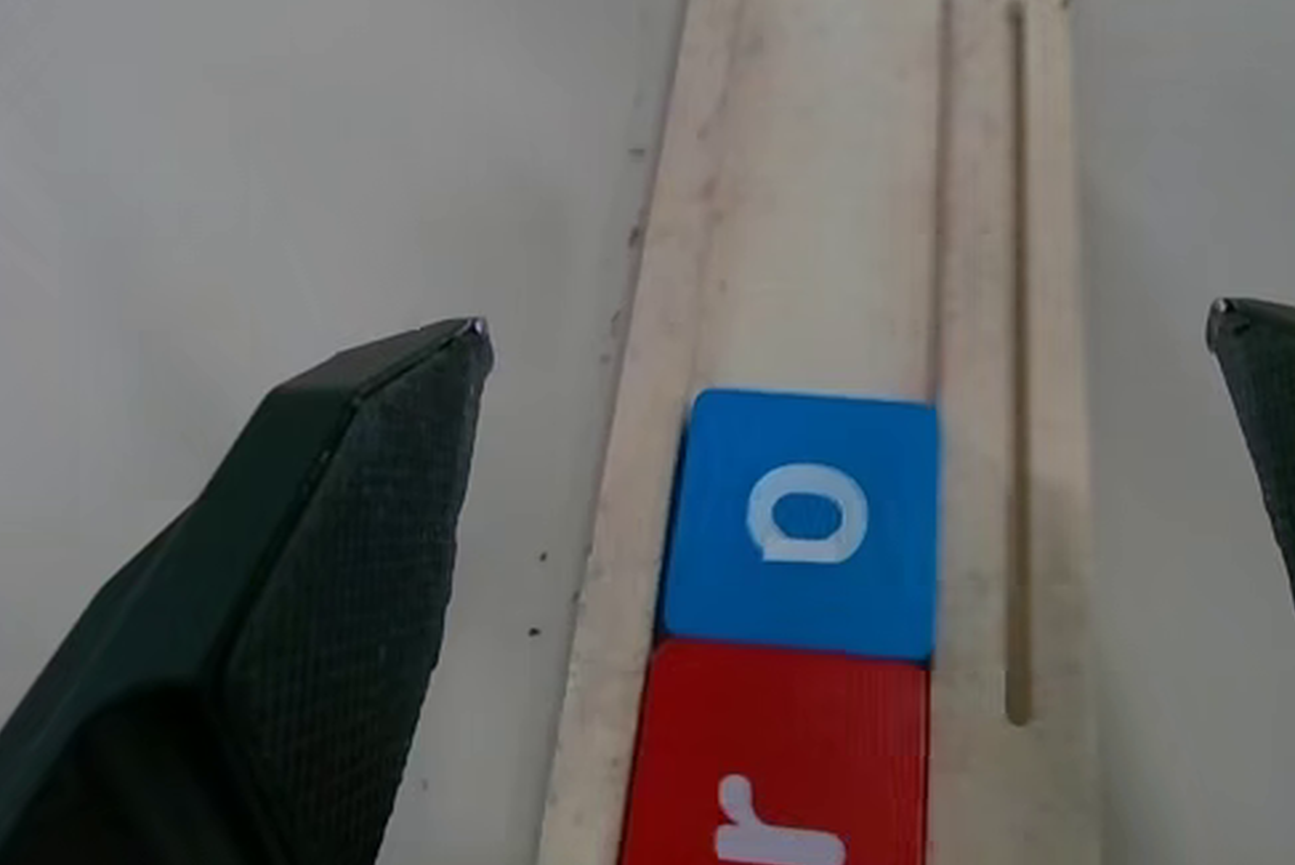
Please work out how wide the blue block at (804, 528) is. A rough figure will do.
~3 cm
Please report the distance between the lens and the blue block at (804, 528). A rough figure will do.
~12 cm
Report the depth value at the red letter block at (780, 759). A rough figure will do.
~11 cm
